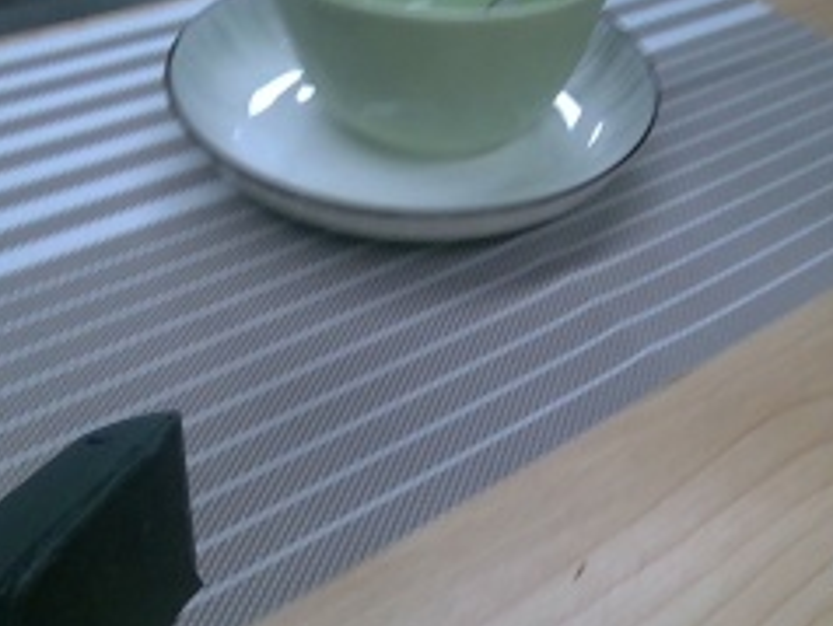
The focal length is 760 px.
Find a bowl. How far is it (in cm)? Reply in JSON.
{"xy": [435, 68], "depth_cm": 23.1}
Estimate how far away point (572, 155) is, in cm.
28.8
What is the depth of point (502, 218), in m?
0.234
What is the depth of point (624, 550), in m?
0.198
